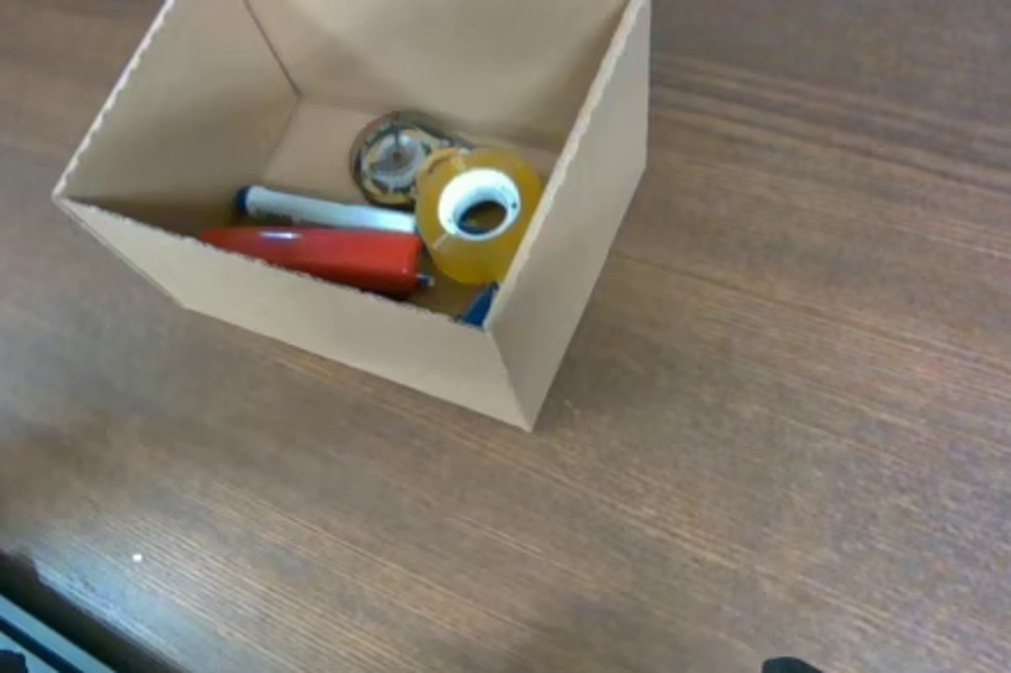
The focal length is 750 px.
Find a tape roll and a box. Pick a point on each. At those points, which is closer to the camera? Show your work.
Tape roll: pixel (477, 183), depth ≈ 32.1 cm
Box: pixel (260, 77), depth ≈ 36.7 cm
Compare the depths: 32.1 < 36.7
Closer: tape roll
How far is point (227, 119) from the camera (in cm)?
35.8
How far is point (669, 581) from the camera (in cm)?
28.0
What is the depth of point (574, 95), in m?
0.308
